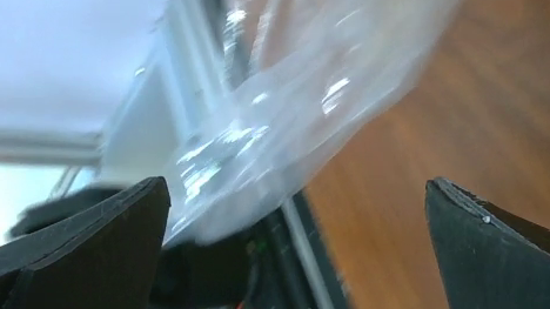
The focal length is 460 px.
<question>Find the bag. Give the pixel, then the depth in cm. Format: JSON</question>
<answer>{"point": [313, 41], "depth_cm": 33}</answer>
